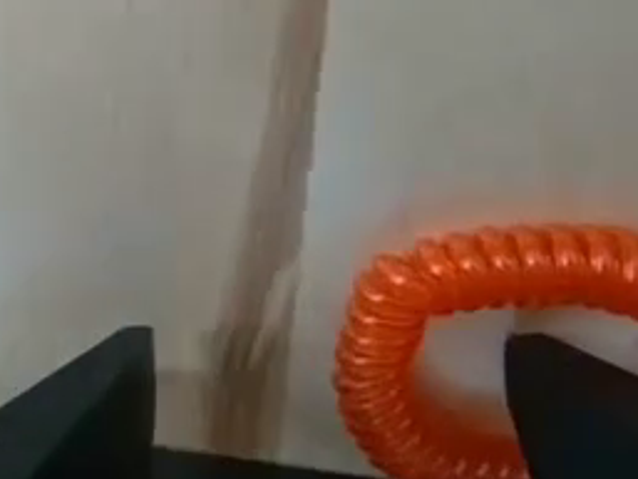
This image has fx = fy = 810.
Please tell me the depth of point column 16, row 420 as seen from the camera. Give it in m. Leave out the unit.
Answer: 0.074
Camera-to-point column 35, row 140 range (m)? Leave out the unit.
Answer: 0.090
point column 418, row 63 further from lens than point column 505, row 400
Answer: No
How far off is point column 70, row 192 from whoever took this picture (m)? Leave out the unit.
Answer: 0.093
